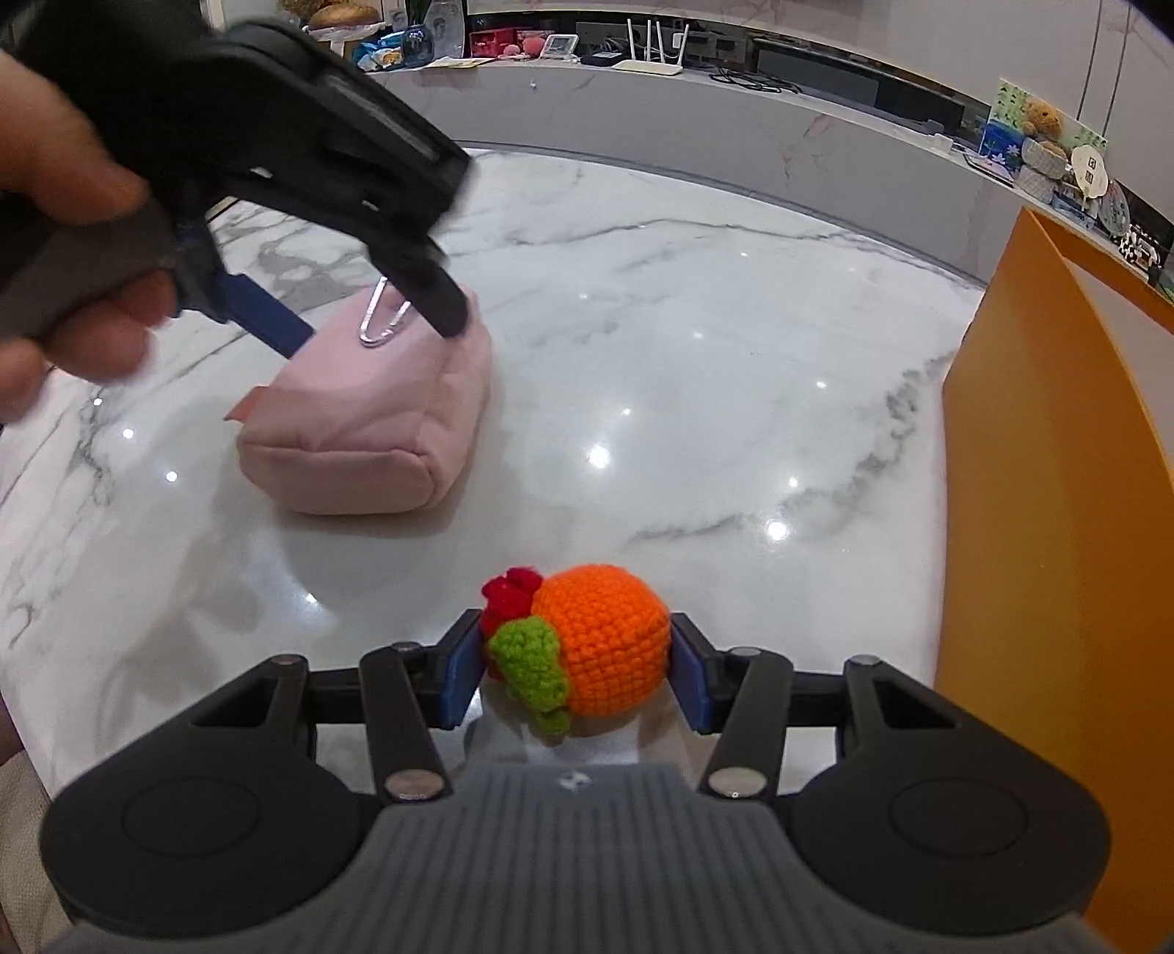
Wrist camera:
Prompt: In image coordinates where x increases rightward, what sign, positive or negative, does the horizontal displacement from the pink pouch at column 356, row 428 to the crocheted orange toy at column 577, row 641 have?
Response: Positive.

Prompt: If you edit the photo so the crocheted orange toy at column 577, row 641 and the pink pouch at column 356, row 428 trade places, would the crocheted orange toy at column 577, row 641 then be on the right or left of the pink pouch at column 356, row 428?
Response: Left.

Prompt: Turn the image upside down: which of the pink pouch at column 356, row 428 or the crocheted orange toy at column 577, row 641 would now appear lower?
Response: The pink pouch.

